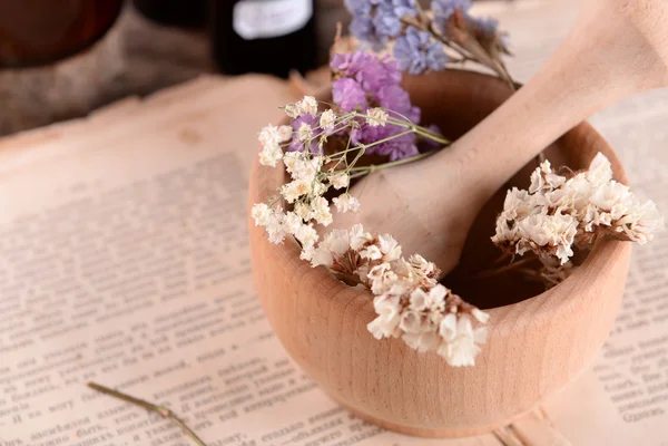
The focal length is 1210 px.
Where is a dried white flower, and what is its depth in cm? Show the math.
Location: (572, 213)
Edge pixels: (497, 220), (652, 204)
Apparent size = √((652 - 497)² + (220 - 204)²) = 156 px
Actual size ≈ 3.2 cm
Depth = focal length × actual size / apparent size = 1210 × 3.2 / 156 = 24.8 cm
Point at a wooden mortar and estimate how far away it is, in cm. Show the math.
Location: (512, 328)
Edge pixels: (288, 351), (629, 244)
Apparent size = √((629 - 288)² + (351 - 244)²) = 357 px
Actual size ≈ 7.5 cm
Depth = focal length × actual size / apparent size = 1210 × 7.5 / 357 = 25.4 cm
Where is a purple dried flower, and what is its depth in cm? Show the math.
Location: (375, 93)
Edge pixels: (349, 54), (405, 156)
Apparent size = √((405 - 349)² + (156 - 54)²) = 116 px
Actual size ≈ 2.8 cm
Depth = focal length × actual size / apparent size = 1210 × 2.8 / 116 = 29.2 cm
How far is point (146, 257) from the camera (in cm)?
34.2
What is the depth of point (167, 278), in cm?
33.5
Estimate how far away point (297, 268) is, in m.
0.26
